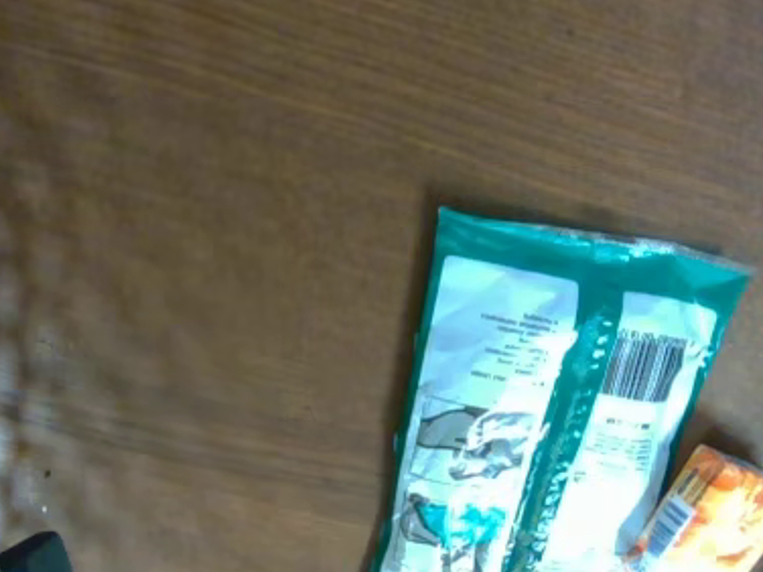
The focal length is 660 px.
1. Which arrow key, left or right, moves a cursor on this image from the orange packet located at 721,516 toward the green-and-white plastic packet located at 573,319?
Left
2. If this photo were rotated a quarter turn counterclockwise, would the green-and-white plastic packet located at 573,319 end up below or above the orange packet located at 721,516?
Below
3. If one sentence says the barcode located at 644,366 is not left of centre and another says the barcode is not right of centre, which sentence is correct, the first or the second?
The first
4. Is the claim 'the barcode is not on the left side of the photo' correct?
Yes
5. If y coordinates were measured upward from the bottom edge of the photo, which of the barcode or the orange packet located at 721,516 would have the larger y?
The barcode
